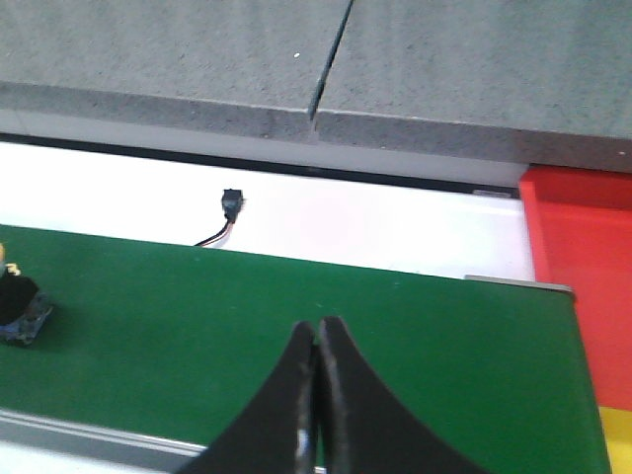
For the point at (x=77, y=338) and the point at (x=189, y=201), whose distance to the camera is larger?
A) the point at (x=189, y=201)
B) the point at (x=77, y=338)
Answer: A
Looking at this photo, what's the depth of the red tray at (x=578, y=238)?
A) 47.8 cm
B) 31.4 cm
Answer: A
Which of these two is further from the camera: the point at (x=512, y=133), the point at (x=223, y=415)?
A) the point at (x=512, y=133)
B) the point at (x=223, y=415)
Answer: A
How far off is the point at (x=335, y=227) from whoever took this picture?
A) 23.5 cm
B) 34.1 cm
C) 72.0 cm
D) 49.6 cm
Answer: D
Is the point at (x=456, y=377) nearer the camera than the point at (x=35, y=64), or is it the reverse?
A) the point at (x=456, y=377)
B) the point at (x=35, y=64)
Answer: A
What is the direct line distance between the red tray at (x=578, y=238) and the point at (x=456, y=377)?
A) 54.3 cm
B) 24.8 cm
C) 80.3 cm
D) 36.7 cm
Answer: B
